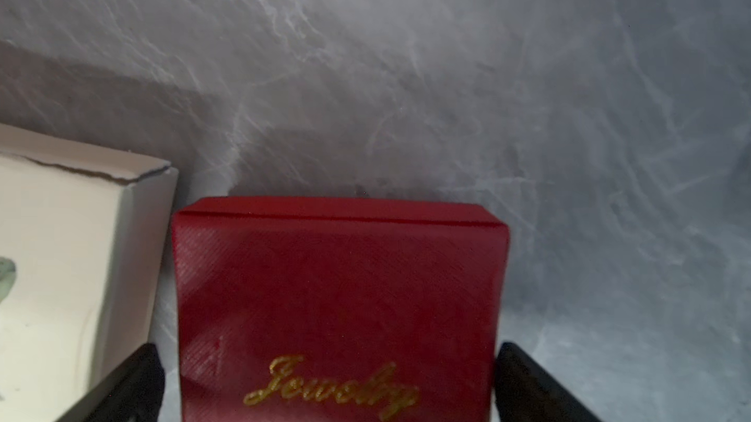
gripper too close to the cream box at (2, 229). which way should it move sideways, left or right?
right
Given the location of the cream box at (2, 229), what camera-frame translation (left/right, up/down, forward/back) would bring the red jewelry box at (340, 297) to it? Give it in inches. A rough figure will do. Count right and up and forward as positive.
-3, +1, +0
